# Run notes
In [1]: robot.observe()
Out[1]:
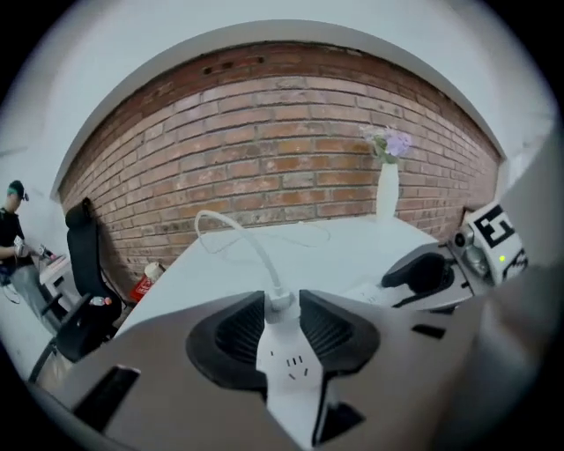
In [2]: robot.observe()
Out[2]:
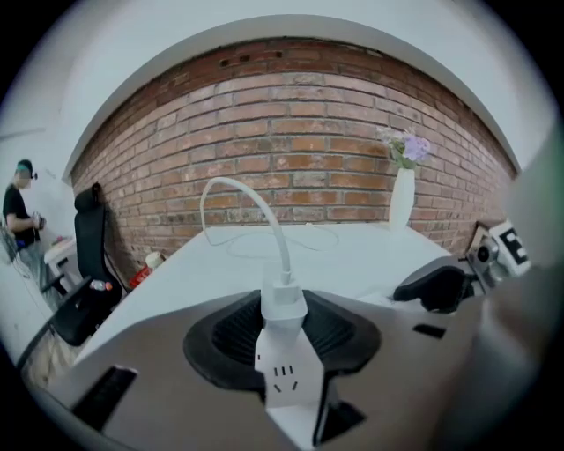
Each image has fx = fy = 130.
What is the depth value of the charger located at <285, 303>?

about 90 mm

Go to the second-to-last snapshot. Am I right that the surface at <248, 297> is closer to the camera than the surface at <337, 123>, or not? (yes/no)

yes

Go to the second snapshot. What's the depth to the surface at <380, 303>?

about 141 mm

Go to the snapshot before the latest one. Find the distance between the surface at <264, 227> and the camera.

about 489 mm

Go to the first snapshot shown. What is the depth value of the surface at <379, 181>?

about 391 mm

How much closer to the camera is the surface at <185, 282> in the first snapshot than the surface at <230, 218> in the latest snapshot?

235 mm

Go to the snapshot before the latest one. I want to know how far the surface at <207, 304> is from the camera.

about 73 mm

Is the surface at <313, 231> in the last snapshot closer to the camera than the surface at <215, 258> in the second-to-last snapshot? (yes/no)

no

